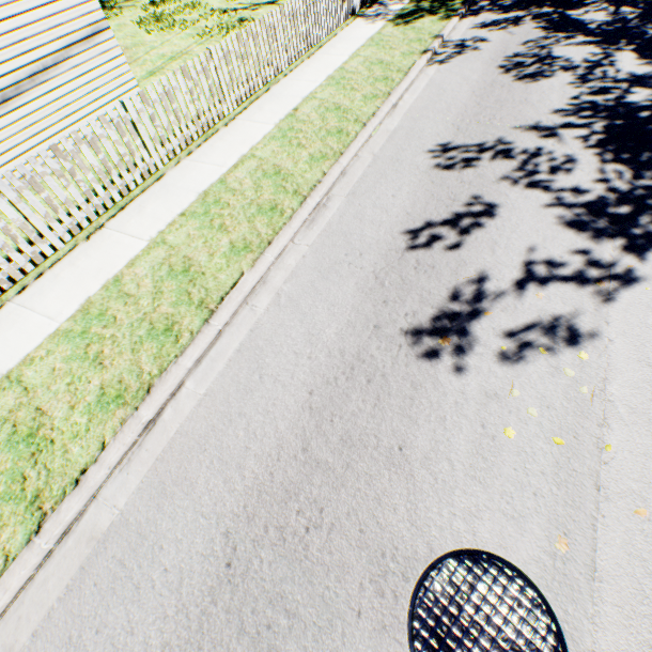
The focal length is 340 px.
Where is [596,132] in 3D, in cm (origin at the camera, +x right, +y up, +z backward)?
(506, 362, -633)

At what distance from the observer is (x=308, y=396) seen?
3872mm

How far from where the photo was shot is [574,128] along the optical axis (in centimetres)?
647

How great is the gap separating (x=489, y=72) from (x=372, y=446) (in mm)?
9487

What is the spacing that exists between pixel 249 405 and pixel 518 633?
3.04 metres

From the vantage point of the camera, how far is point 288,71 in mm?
9316

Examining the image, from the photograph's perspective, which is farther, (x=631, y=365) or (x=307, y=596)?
(x=631, y=365)

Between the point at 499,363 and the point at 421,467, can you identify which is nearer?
the point at 421,467

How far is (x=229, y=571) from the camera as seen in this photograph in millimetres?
2988

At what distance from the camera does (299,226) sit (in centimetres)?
560

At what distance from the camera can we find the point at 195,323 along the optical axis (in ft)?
14.8

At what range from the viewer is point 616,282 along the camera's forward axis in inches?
170

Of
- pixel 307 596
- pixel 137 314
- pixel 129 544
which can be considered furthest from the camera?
pixel 137 314

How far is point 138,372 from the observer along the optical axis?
4.17 m

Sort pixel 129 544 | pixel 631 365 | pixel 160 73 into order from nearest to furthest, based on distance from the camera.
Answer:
pixel 129 544, pixel 631 365, pixel 160 73

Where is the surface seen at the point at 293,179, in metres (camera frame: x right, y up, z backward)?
(-0.59, 2.67, -6.26)

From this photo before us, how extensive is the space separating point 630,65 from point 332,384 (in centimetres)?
1027

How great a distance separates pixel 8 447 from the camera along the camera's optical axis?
3.78 meters

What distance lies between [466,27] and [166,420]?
43.7 ft

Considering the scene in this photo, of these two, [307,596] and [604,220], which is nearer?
[307,596]

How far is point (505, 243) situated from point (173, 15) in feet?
57.1

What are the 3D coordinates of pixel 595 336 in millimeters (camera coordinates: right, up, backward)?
(3132, -120, -3909)

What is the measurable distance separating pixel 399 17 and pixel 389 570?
1461 centimetres
